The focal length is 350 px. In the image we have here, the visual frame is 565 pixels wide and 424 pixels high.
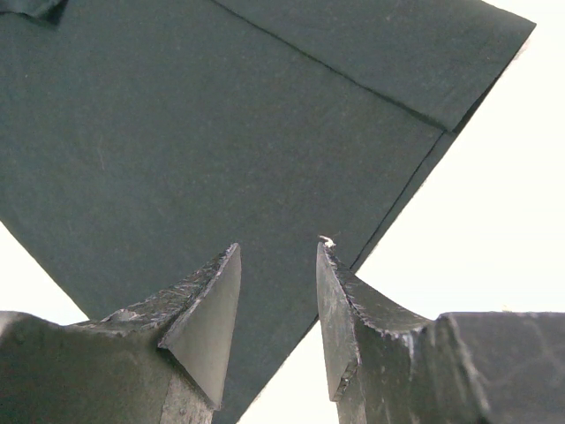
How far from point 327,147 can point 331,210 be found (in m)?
0.053

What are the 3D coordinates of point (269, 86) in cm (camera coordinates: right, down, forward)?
(-1.8, -11.1, 31.2)

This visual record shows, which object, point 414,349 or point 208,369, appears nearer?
point 414,349

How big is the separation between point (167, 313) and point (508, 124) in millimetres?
282

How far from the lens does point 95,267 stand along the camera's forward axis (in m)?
0.352

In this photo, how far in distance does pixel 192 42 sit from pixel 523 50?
0.286m

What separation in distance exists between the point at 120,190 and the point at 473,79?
334 mm

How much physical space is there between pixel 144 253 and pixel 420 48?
1.011 feet

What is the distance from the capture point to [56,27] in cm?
38.0

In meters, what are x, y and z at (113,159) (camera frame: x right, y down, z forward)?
(-0.180, -0.052, 0.352)

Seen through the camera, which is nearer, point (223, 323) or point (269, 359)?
point (223, 323)

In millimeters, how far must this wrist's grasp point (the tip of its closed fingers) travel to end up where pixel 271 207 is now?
159

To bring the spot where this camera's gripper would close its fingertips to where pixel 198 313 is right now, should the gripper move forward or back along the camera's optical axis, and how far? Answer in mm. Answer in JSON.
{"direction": "back", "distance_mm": 64}

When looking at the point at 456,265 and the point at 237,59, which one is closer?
the point at 456,265

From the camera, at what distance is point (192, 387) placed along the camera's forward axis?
0.263 feet

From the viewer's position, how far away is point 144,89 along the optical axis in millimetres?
346

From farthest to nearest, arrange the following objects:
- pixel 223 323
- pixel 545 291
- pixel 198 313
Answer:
pixel 545 291
pixel 223 323
pixel 198 313

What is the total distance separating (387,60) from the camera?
0.937ft

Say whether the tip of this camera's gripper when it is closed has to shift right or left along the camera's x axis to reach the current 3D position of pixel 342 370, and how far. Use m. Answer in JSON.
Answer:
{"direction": "right", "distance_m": 0.017}

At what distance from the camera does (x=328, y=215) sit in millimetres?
293

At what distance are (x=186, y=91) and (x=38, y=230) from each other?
0.736 ft

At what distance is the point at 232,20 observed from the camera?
32.4 cm

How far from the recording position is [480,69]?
268 millimetres

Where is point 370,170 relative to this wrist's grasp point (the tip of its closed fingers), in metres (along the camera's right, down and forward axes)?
(0.072, -0.051, 0.137)

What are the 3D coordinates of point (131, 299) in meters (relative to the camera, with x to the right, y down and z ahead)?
(-0.156, 0.087, 0.339)

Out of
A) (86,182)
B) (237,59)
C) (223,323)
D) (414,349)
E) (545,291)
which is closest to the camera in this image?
(414,349)

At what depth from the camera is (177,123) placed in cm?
33.5
